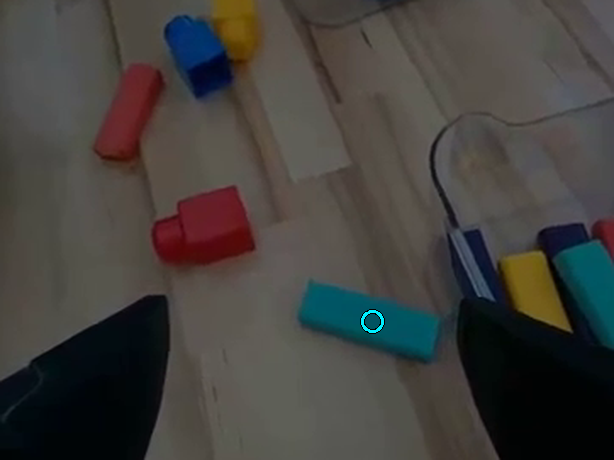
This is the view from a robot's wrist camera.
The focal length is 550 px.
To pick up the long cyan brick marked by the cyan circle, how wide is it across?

0.026 m.

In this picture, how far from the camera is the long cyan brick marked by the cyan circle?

0.304 m.

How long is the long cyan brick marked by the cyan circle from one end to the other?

0.076 m.

